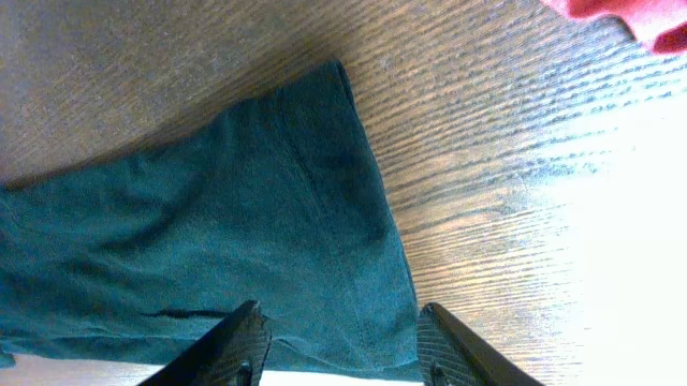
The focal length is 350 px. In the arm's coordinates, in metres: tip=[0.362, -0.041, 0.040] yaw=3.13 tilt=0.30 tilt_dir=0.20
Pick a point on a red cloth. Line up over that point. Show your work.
Red cloth: at (645, 16)
Going straight down, the gripper lands at: (373, 234)
Error right in the image ≈ 0.059 m
Error up in the image ≈ 0.074 m
Image right, in the arm's axes = (cos(yaw), sin(yaw)) = (cos(3.13), sin(3.13)) = (-1.000, 0.012)
Image up, in the arm's axes = (-sin(yaw), cos(yaw)) = (-0.012, -1.000)
Move = error right × image right + error up × image up = 0.059 × (-1.000, 0.012) + 0.074 × (-0.012, -1.000) = (-0.060, -0.073) m
Goal = tip + move = (0.362, -0.041) + (-0.060, -0.073) = (0.302, -0.114) m
Distance to move = √((-0.060)² + (-0.073)²) = 0.094 m
Already lined up (within 0.02 m)? 0.094 ≥ 0.02, so no
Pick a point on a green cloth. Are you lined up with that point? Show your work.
Green cloth: at (237, 216)
Going straight down, the gripper lands at: (373, 234)
Error right in the image ≈ -0.056 m
Error up in the image ≈ 0.000 m
Image right, in the arm's axes = (cos(yaw), sin(yaw)) = (cos(3.13), sin(3.13)) = (-1.000, 0.012)
Image up, in the arm's axes = (-sin(yaw), cos(yaw)) = (-0.012, -1.000)
Move = error right × image right + error up × image up = -0.056 × (-1.000, 0.012) + 0.000 × (-0.012, -1.000) = (0.056, -0.001) m
Goal = tip + move = (0.362, -0.041) + (0.056, -0.001) = (0.418, -0.042) m
Distance to move = √(0.056² + (-0.001)²) = 0.056 m
Lined up (within 0.02 m)? 0.056 ≥ 0.02, so no
